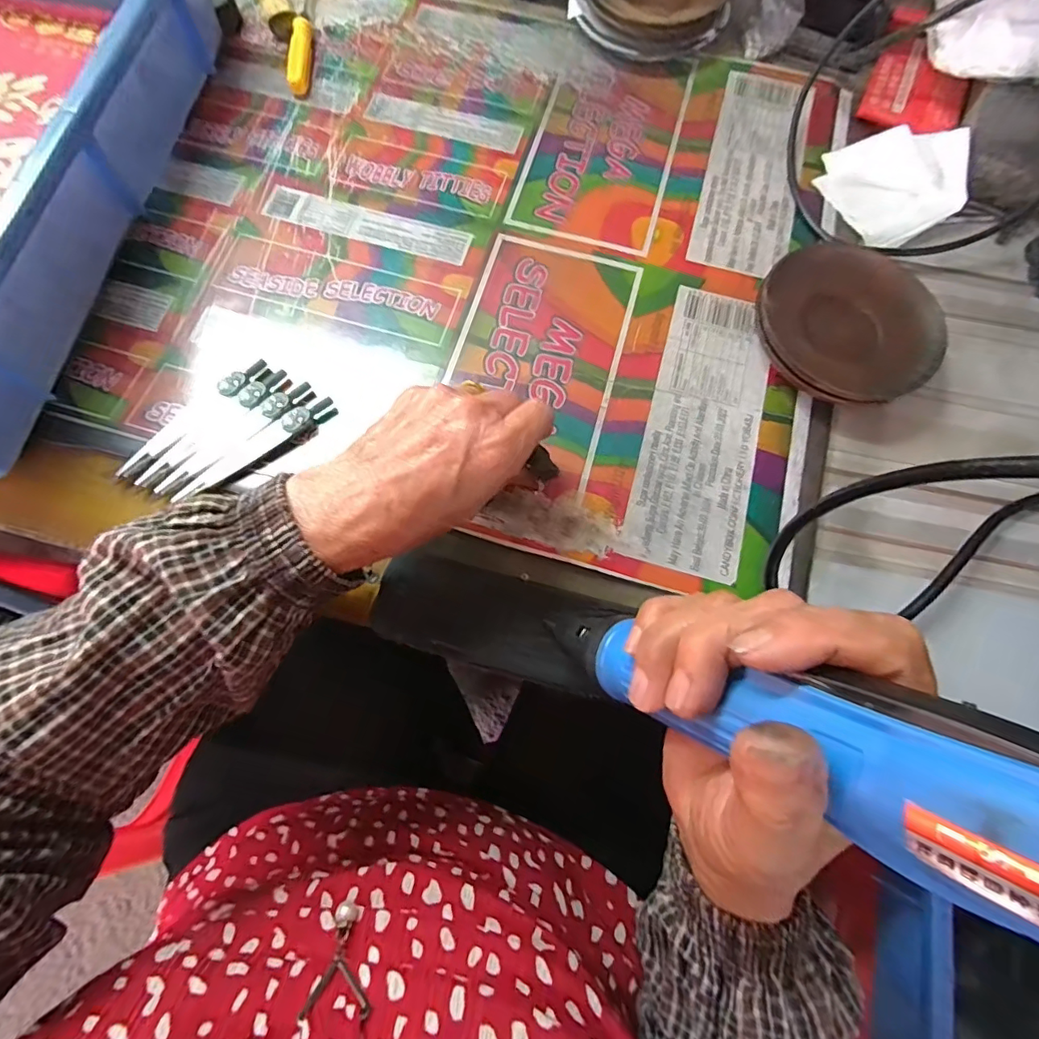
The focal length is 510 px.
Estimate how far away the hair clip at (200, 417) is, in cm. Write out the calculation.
Opposite edges: (124, 482), (267, 363)
True span ≈ 11.5 cm
Span in pixels = √((267 - 124)² + (482 - 363)²) = 186 px
Distance from the camera = focal length · true span / span in pixels = 510 · 11.5 / 186 = 31.5 cm
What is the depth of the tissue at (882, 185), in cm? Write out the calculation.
Opposite edges: (812, 183), (966, 183)
True span ≈ 11.4 cm
Span in pixels = 966 - 812 = 154 px
Distance from the camera = focal length · true span / span in pixels = 510 · 11.4 / 154 = 37.8 cm
